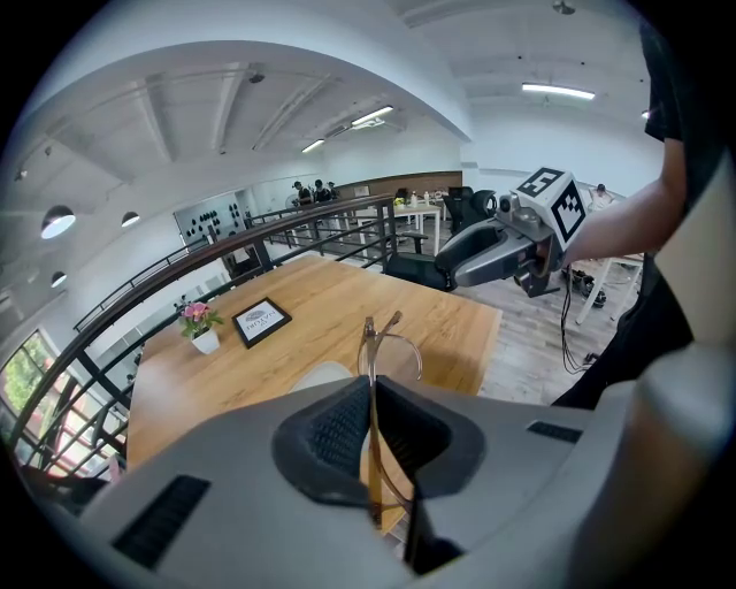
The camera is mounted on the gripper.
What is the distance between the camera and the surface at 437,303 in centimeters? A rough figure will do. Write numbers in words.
forty-eight centimetres
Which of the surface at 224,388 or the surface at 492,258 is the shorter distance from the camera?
the surface at 492,258
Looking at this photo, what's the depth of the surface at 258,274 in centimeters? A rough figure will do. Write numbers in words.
ninety centimetres
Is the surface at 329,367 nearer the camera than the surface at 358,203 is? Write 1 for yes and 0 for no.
1
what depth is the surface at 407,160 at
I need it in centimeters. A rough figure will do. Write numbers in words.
four hundred seven centimetres
